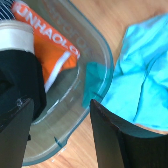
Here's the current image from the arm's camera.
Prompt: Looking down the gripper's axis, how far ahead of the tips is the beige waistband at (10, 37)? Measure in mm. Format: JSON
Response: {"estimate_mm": 78}

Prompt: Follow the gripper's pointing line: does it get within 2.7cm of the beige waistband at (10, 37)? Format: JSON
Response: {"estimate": false}

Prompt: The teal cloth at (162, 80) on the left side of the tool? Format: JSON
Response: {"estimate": false}

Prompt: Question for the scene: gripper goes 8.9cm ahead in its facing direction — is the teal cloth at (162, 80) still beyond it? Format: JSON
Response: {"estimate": true}

